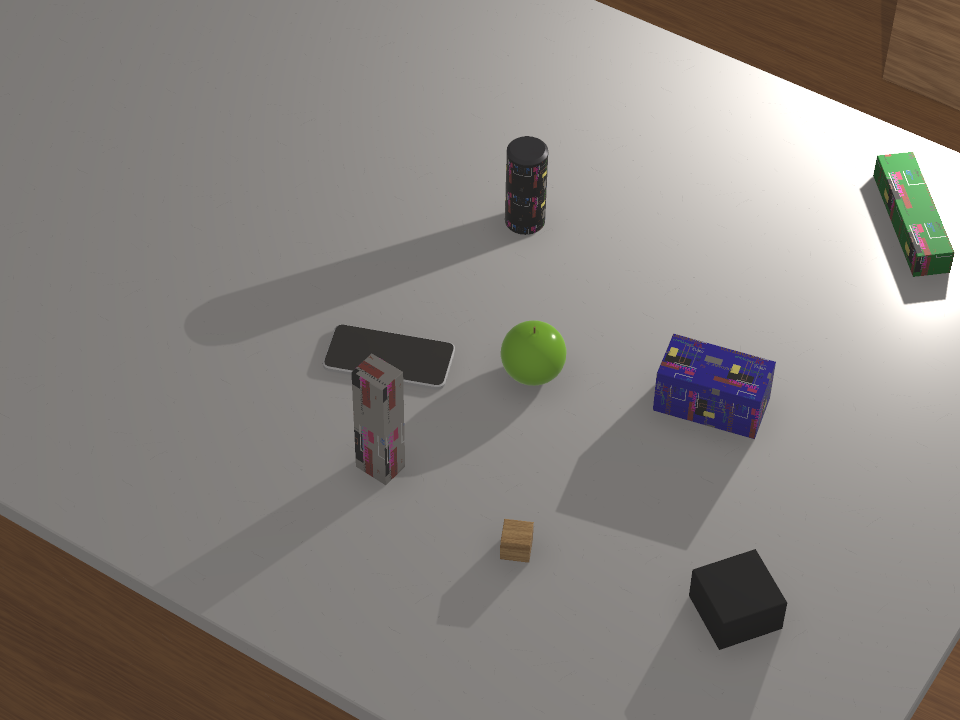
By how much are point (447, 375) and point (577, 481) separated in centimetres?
22.4

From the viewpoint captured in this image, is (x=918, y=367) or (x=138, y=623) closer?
(x=918, y=367)

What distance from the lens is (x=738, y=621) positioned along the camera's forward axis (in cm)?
250.9

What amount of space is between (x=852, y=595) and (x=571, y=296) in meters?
0.556

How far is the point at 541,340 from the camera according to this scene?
2745 millimetres

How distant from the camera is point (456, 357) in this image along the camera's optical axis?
9.258ft

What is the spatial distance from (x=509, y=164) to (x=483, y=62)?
1.148 ft

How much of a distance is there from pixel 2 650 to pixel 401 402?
1.237 metres

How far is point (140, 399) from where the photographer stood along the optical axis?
277.1 cm

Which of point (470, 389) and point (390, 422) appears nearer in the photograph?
point (390, 422)

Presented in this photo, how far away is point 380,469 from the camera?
2671mm

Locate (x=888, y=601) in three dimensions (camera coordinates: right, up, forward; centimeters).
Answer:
(46.6, -27.6, 258.6)

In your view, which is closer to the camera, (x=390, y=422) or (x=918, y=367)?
(x=390, y=422)

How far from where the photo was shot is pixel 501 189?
9.901 ft

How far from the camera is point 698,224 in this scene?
297.9cm

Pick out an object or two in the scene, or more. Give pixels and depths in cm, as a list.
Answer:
- box (713,386): 270.2 cm

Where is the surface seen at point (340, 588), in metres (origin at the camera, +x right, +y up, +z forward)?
(-0.159, -0.261, 2.590)

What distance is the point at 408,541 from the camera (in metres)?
2.634
